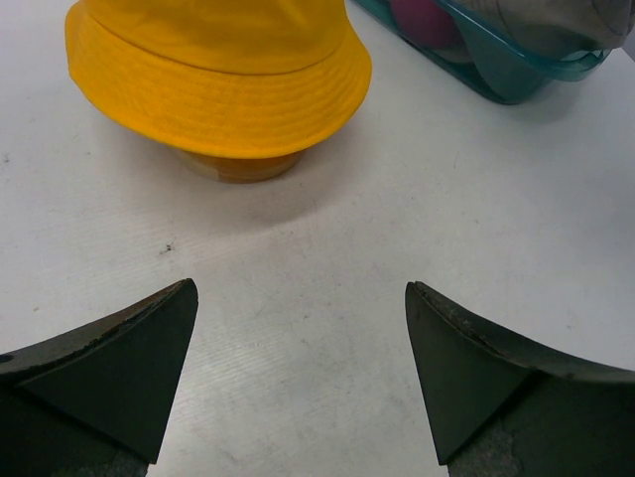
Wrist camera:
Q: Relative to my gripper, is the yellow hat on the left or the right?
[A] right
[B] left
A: B
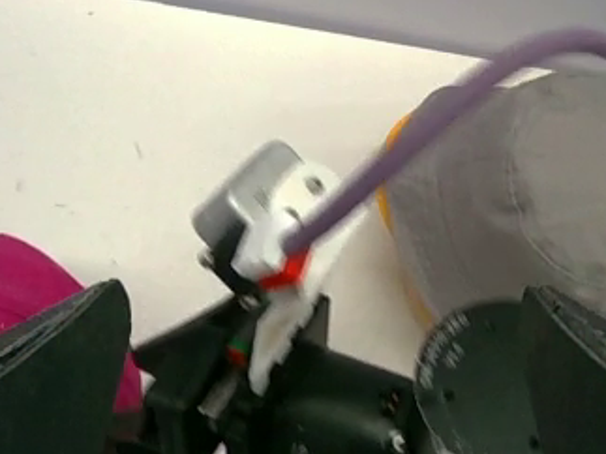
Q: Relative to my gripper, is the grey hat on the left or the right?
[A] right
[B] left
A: A
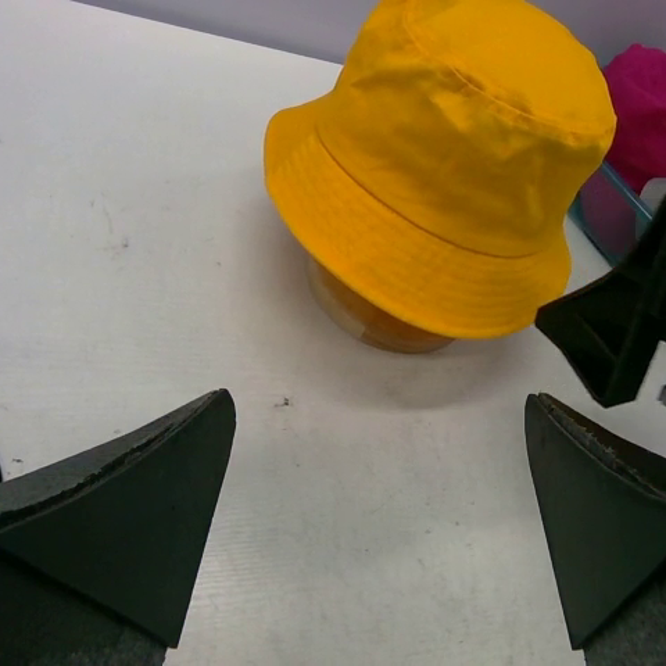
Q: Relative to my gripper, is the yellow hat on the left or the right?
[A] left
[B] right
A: B
